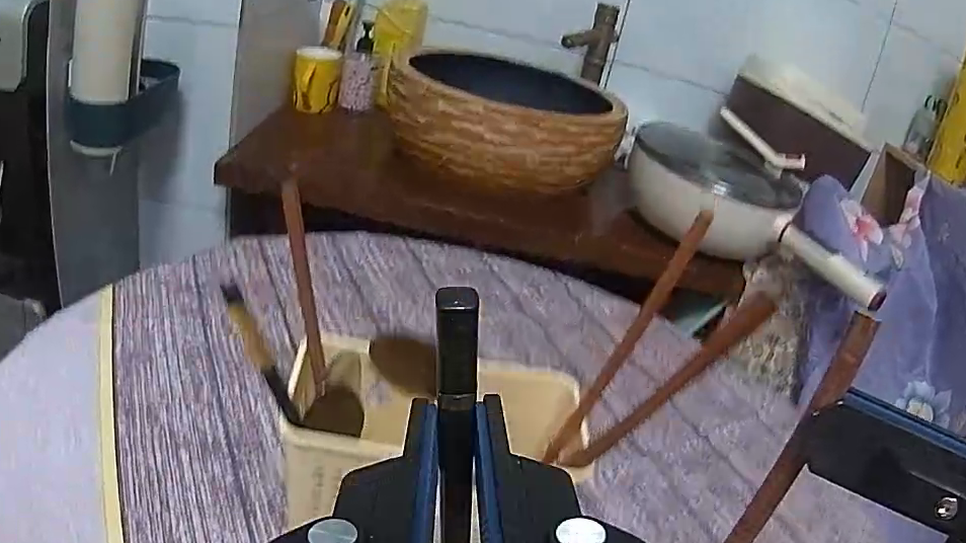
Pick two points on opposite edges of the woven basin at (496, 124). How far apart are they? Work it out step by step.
True size ≈ 33.5 cm
Opposite edges: (389, 99), (614, 149)
Size in the image = √((614 - 389)² + (149 - 99)²) = 230 px
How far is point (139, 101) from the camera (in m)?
0.680
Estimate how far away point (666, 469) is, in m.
0.480
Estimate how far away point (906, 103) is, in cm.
111.9
